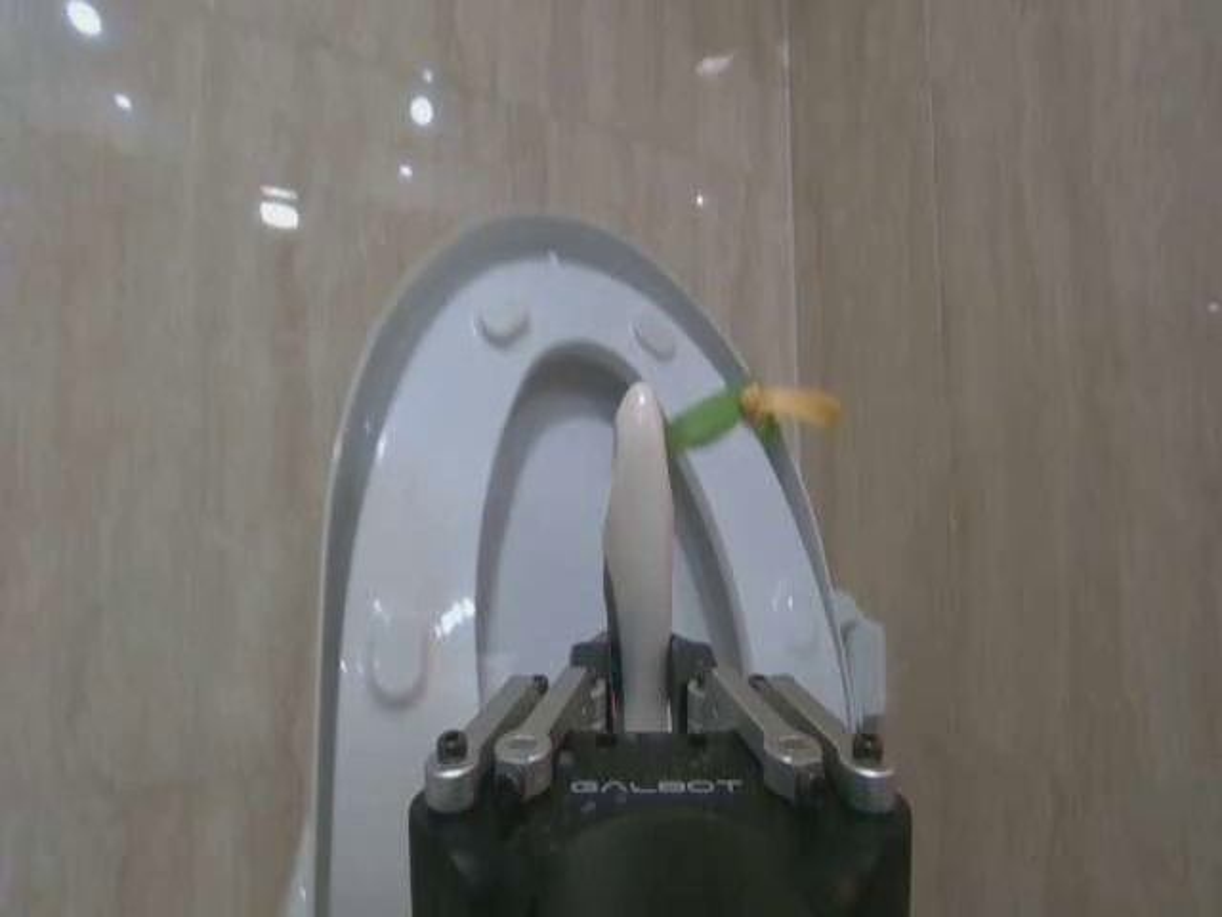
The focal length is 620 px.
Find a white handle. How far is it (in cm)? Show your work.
Location: (638, 533)
Opposite edges: (606, 556), (671, 556)
Size in the image = 671 - 606 = 65 px
True size ≈ 1.9 cm
Depth = focal length × true size / size in the image = 620 × 1.9 / 65 = 18.1 cm
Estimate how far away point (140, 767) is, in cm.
61.4
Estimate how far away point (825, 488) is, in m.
1.10
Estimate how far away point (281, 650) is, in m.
0.68
